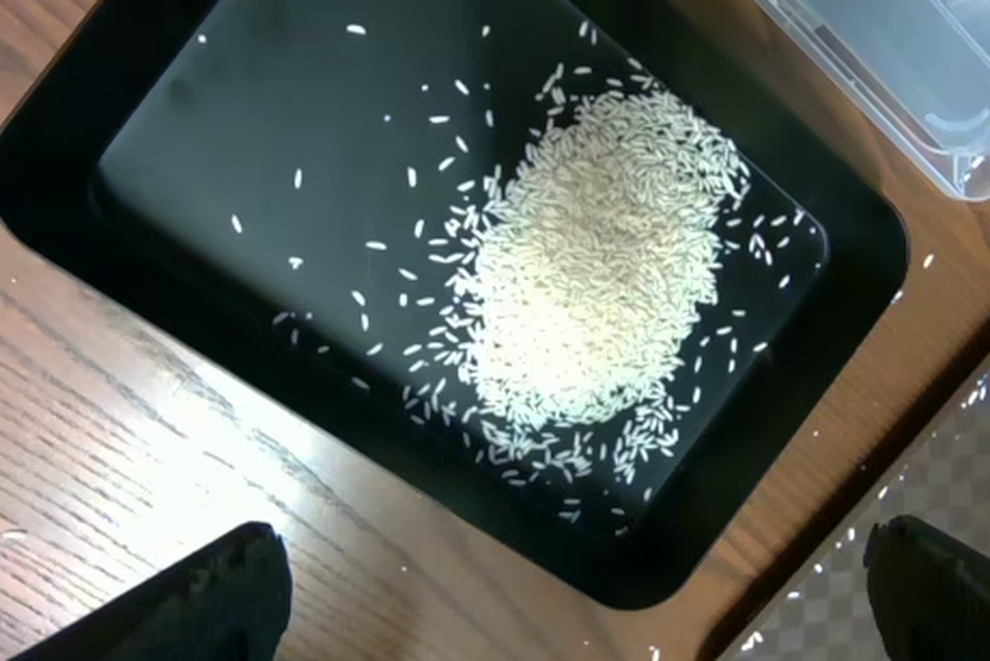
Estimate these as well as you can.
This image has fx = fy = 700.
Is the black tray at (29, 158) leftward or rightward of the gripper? Left
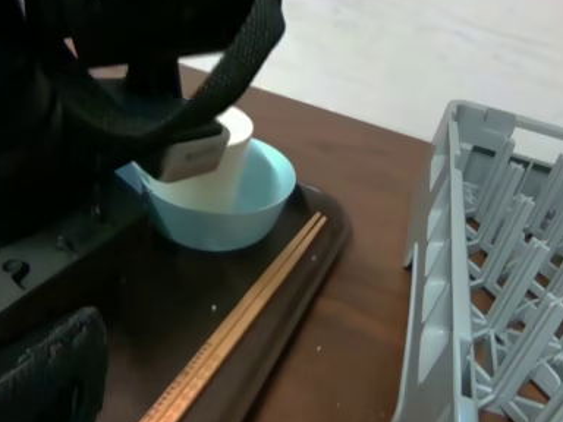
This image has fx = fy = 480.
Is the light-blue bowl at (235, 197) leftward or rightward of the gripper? Left
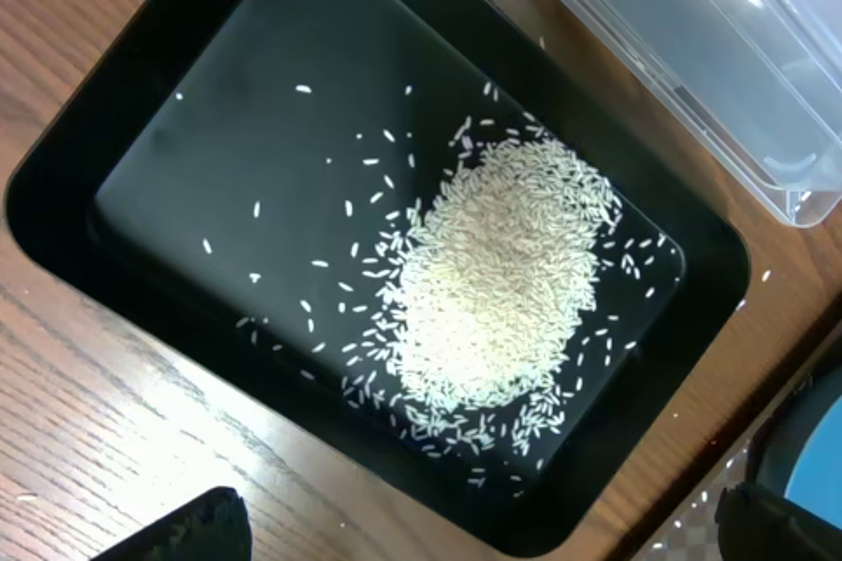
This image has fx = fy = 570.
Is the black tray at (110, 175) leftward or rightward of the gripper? Left
